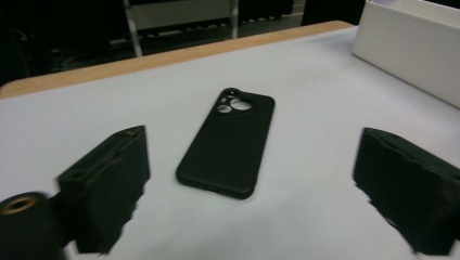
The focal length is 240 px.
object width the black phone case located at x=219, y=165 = 0.075 metres
